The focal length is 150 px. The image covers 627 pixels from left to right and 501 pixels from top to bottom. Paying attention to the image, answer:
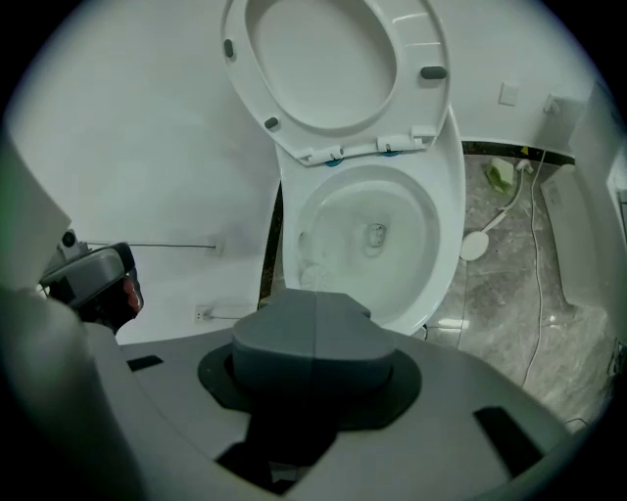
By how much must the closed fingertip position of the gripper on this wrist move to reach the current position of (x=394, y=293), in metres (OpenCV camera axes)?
(0.190, 0.047, 0.196)

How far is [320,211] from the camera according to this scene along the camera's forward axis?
431mm

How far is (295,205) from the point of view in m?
0.384

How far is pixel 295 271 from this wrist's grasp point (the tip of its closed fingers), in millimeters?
249

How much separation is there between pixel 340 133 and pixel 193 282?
77.6 centimetres

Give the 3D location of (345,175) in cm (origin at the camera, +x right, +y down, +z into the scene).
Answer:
(8.1, -18.7, 34.8)

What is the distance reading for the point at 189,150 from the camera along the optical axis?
51.0cm

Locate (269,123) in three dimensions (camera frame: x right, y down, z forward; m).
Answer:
(-0.098, -0.283, 0.266)

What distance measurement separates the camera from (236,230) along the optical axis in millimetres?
748

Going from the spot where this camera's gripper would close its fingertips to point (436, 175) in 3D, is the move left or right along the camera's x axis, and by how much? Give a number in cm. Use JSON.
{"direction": "right", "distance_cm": 23.9}

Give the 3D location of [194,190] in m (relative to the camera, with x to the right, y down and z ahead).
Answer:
(-0.563, -0.278, 0.558)

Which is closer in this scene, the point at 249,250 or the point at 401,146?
the point at 401,146

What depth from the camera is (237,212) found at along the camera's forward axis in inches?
29.59

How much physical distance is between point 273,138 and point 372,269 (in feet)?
1.444

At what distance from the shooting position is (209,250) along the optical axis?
0.622 metres

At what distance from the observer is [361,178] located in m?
0.349

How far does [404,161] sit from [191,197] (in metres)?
0.814

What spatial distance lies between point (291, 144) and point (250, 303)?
0.811 meters

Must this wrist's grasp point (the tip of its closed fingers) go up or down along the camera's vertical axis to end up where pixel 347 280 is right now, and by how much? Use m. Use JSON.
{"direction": "down", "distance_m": 0.035}

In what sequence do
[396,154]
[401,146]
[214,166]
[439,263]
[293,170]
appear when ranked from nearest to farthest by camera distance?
1. [439,263]
2. [401,146]
3. [396,154]
4. [293,170]
5. [214,166]

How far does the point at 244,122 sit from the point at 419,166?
2.711 ft

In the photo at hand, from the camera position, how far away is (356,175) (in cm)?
34.4

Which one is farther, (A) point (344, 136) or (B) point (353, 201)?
(B) point (353, 201)

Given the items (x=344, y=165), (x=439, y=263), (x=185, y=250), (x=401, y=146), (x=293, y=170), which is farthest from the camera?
(x=185, y=250)

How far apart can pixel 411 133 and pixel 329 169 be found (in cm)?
20.7

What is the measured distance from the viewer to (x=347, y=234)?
18.57 inches
